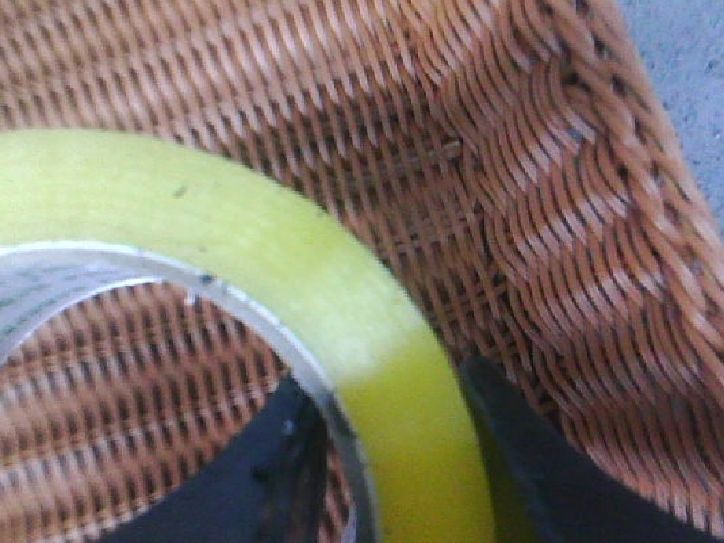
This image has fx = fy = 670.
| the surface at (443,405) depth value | 3.6in. |
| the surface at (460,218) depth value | 7.8in. |
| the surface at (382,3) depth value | 8.3in. |
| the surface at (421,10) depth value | 8.1in. |
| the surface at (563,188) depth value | 6.6in. |
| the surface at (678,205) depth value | 5.6in. |
